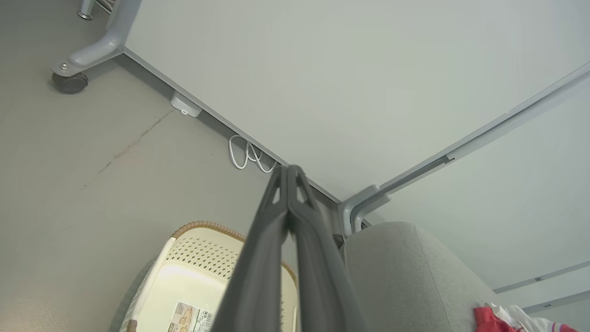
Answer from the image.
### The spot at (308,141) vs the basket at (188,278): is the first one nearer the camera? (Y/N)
N.

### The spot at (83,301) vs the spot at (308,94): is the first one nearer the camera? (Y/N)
Y.

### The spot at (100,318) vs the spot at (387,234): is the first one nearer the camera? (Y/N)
Y.

